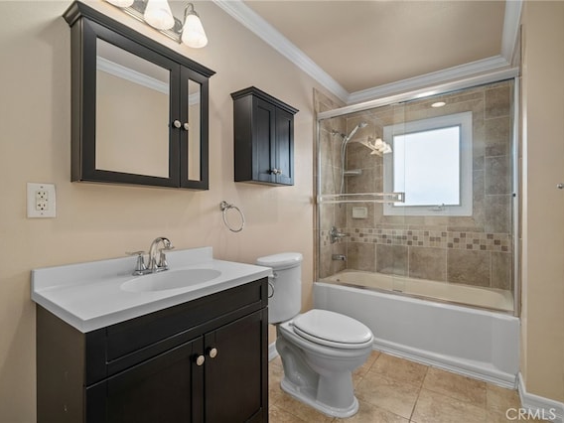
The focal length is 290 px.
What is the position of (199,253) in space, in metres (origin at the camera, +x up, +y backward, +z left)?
(-0.23, -1.60, 0.45)

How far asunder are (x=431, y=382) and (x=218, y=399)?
1.43 m

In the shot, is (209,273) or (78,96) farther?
(209,273)

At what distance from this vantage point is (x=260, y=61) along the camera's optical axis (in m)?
2.11

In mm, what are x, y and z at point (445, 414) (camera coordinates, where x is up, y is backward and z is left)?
(-1088, -1556, -876)

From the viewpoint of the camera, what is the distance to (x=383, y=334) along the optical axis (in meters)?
2.26

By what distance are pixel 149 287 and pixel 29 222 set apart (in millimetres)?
493

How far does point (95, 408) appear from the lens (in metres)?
0.80

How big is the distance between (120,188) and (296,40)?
1764mm

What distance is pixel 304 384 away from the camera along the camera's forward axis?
5.77ft

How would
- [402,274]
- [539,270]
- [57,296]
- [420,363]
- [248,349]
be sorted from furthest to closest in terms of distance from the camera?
[402,274], [420,363], [539,270], [248,349], [57,296]

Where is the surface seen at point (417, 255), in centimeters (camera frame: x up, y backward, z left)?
(-42, -279, -130)

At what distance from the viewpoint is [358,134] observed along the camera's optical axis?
9.35 ft

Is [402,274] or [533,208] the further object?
[402,274]

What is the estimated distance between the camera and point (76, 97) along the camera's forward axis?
3.72 feet

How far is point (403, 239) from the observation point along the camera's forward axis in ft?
9.38

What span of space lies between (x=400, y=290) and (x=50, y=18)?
2.66m

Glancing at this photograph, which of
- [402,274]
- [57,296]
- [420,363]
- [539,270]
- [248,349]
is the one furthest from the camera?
[402,274]

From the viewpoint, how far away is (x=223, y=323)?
45.5 inches

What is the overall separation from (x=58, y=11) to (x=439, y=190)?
286 centimetres

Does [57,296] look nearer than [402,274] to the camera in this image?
Yes

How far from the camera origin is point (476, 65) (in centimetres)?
261

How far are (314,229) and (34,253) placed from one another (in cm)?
203
